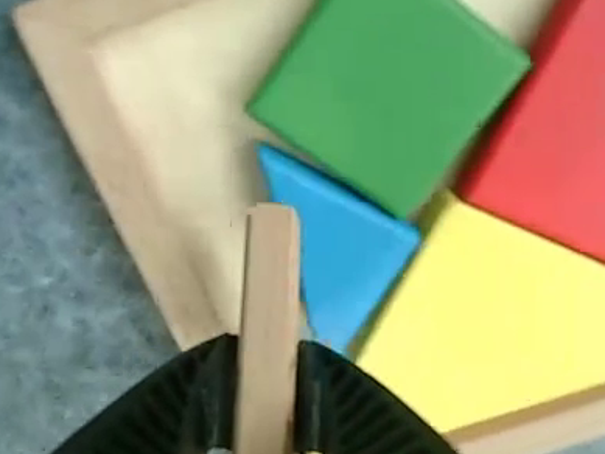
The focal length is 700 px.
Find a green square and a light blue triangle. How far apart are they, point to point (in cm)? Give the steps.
Green square: at (386, 83), depth ≈ 11.8 cm
Light blue triangle: at (360, 249), depth ≈ 12.9 cm
Offset across the image ≈ 2.8 cm
Depth offset = 12.9 - 11.8 = 1.1 cm
Straight-line distance = √(offset across the image² + depth offset²) = √(2.8² + 1.1²) = 3.0 cm
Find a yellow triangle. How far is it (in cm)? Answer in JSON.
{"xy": [501, 321], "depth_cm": 13.5}
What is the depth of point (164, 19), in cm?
11.8
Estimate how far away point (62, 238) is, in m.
0.137
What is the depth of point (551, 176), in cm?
12.5
